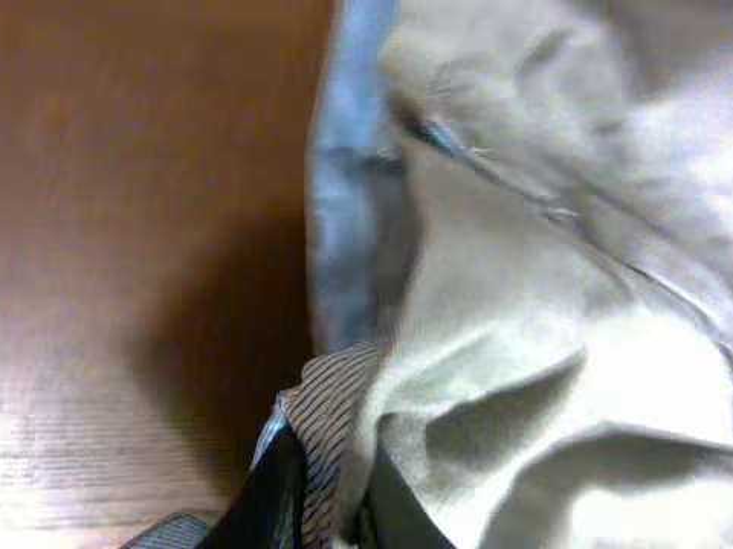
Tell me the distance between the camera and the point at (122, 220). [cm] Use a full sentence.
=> The image puts the point at (122, 220) at a depth of 14.0 centimeters.
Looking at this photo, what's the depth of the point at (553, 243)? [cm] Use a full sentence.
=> Along the camera's viewing axis, the point at (553, 243) is 17.4 centimeters out.
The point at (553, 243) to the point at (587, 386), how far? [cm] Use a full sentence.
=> The straight-line distance between the point at (553, 243) and the point at (587, 386) is 6.0 centimeters.
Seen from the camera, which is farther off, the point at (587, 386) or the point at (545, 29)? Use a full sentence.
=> Comparing the point at (587, 386) with the point at (545, 29), the object at greater depth is the point at (587, 386).
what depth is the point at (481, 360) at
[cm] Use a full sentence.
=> The camera sees the point at (481, 360) at a depth of 17.0 centimeters.
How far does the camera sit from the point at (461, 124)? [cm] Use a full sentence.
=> From the viewpoint of this photo, the point at (461, 124) is 15.6 centimeters away.
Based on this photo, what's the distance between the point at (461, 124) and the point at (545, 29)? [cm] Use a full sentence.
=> The estimated distance from the point at (545, 29) to the point at (461, 124) is 3.6 centimeters.
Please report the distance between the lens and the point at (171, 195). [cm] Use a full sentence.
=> Seen from the camera, the point at (171, 195) lies at a depth of 14.1 centimeters.
